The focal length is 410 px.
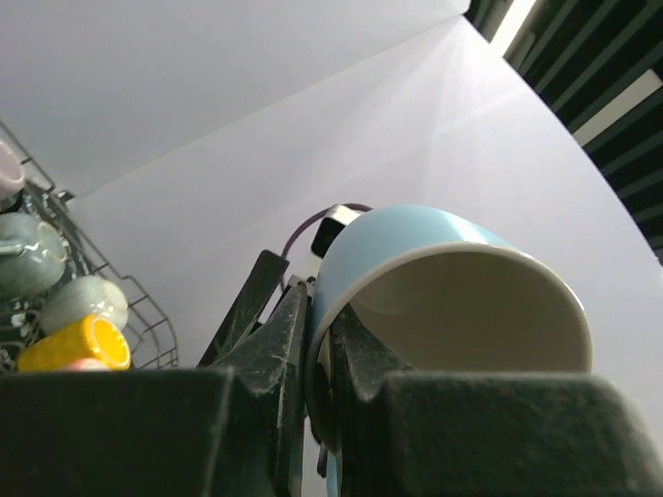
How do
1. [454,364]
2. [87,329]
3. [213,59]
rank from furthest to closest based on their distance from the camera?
[213,59]
[87,329]
[454,364]

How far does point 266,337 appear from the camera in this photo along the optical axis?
3.96 inches

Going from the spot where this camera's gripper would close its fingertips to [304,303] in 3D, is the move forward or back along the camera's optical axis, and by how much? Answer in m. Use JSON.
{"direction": "back", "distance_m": 0.018}

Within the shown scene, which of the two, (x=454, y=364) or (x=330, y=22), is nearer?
(x=454, y=364)

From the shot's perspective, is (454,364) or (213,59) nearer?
(454,364)

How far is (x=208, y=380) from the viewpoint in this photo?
35 millimetres

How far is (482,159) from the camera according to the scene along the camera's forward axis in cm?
83.3

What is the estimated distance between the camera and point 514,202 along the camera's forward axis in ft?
2.641

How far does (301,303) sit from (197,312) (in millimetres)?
700

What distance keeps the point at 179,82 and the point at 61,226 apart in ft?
1.111

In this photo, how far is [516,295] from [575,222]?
0.785 meters

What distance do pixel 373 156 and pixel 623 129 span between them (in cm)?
204.9

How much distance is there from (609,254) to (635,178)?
1.915 m

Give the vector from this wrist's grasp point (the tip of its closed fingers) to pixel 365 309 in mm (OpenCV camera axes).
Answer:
(20, 7, 35)

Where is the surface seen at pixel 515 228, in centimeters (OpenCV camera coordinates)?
(37.4, -4.5, 79.0)

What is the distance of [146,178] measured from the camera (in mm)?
873

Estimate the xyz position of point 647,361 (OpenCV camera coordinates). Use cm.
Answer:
(59.0, 20.1, 73.0)

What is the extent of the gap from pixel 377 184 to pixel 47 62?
1.914 ft

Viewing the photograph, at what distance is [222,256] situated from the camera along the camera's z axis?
31.95 inches

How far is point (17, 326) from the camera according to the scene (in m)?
0.494

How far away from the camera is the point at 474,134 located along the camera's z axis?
2.796ft

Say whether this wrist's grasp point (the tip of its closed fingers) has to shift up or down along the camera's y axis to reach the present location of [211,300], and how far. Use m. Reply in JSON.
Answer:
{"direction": "down", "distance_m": 0.077}

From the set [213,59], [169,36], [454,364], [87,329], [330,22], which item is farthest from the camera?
[330,22]

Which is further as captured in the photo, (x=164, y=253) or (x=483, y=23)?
(x=483, y=23)

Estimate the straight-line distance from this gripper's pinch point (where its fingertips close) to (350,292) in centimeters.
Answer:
4.3

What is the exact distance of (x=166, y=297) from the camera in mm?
791

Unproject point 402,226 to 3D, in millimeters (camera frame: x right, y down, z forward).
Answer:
(24, -8, 127)
